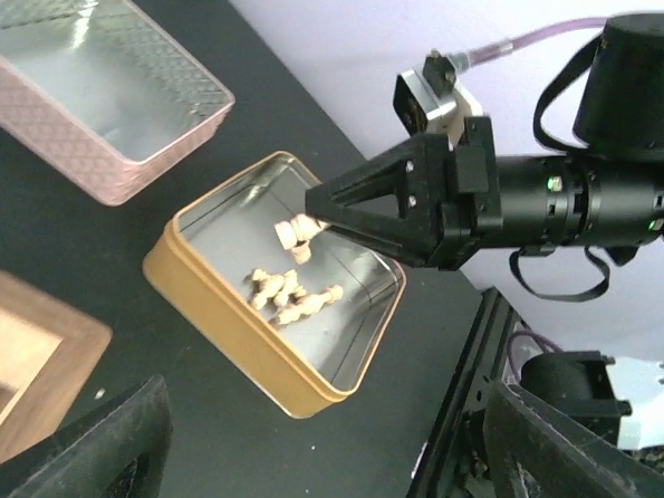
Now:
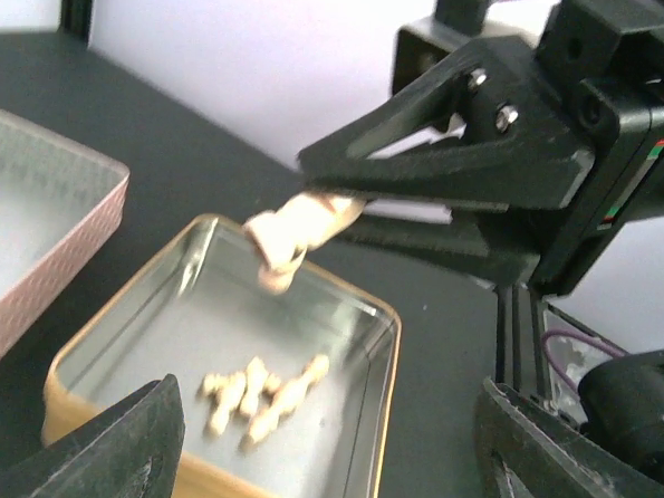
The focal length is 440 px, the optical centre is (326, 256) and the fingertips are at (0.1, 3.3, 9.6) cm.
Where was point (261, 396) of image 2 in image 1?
[290, 297]
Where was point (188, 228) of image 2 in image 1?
[269, 157]
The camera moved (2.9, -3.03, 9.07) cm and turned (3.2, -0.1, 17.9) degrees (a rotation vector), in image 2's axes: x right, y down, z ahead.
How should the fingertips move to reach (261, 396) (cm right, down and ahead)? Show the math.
Match in image 1: (290, 297)
Lens distortion: small
With the camera's turn undone = (290, 297) rotated by (-3.2, 0.1, -17.9) degrees = (309, 331)
Shift in y = 331 - 396 = -65 px
Pixels from centre = 331 - 256 = 75 px
Depth = (focal length * move down - pixels from centre * move ahead) / shift = (440 * (-3.03) - 75 * 9.07) / (-65) = (-1333.2 - 680.25) / (-65) = -2013.45 / (-65) = 31.0 cm
Right of the camera = (x - centre x) * depth / focal length = (261 - 326) * 31.0 / 440 = -4.6 cm
Down from the camera = (y - centre y) * depth / focal length = (396 - 256) * 31.0 / 440 = 9.9 cm
From the fingertips = (right, down, depth) - fingertips = (-4.6, 9.9, 31.0) - (0.1, 3.3, 9.6) = (-4.7, 6.6, 21.4) cm
Would the fingertips close on that exact spot? no
